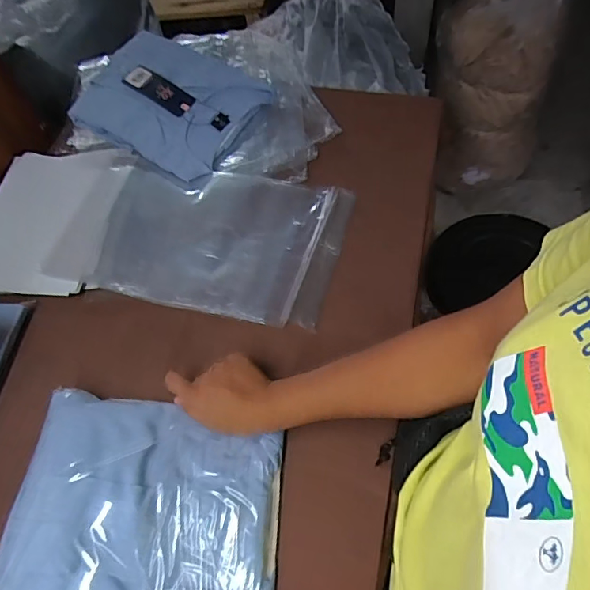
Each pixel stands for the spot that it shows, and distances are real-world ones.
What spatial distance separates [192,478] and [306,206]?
1.283 ft

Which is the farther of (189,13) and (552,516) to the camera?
(189,13)

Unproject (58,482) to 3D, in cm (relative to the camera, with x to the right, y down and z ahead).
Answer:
(-22.7, 18.0, 43.0)

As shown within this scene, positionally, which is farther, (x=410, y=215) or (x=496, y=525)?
(x=410, y=215)

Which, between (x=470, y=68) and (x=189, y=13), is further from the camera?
(x=189, y=13)

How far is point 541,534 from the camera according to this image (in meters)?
0.180

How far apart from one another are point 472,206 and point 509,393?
165.3 centimetres

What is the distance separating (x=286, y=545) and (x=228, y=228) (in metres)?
0.400

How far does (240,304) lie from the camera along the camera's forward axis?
0.569 metres

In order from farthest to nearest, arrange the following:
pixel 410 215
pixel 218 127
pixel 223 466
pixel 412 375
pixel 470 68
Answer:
pixel 470 68
pixel 218 127
pixel 410 215
pixel 223 466
pixel 412 375

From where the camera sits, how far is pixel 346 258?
60.4 cm

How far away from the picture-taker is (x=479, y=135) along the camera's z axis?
1446 mm

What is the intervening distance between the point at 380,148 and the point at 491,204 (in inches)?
46.56

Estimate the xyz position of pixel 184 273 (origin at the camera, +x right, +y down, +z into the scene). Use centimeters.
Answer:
(-14.7, -2.9, 59.9)

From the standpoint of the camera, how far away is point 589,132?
1706 mm

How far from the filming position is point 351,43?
847 mm

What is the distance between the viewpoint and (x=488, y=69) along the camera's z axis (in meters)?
1.296

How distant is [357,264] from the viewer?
1.954ft

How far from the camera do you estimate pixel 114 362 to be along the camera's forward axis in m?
0.561

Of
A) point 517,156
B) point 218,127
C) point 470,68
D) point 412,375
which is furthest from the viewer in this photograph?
point 517,156

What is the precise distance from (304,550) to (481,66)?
1.373 metres

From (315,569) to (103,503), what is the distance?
0.674 ft

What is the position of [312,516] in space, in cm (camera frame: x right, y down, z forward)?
(1.7, 21.8, 44.1)
